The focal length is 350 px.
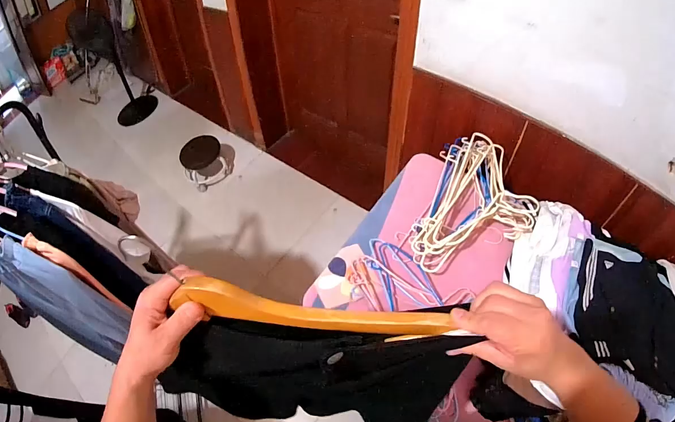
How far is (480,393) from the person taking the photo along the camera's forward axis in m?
0.62

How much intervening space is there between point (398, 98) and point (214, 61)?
1201 mm

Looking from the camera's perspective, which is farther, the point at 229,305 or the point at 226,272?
the point at 226,272

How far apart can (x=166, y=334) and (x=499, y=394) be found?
2.148ft

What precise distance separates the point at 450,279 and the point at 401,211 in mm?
222

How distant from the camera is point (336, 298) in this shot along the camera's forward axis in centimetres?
78.6

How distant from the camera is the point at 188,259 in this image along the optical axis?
1.83m

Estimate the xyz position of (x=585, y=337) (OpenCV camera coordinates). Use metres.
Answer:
(0.472, 0.252, 0.517)

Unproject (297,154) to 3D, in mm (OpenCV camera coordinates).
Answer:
(-245, -337, 2083)

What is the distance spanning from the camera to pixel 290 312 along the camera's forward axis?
0.29 meters

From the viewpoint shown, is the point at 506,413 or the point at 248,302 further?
the point at 506,413

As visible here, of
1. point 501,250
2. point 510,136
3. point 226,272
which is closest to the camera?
point 501,250

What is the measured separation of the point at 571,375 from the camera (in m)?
0.24

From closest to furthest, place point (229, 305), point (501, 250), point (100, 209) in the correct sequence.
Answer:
point (229, 305) → point (100, 209) → point (501, 250)

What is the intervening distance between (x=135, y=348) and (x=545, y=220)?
91.0 centimetres

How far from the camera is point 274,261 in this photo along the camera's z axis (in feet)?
5.70

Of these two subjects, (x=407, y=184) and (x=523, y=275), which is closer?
(x=523, y=275)

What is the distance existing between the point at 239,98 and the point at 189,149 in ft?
1.40

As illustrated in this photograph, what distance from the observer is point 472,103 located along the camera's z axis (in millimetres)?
1000

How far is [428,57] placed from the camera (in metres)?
0.98

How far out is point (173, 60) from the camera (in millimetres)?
2221

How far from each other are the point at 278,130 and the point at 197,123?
85.8 cm

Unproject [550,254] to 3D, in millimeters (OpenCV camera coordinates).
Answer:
(494, 105, 703)
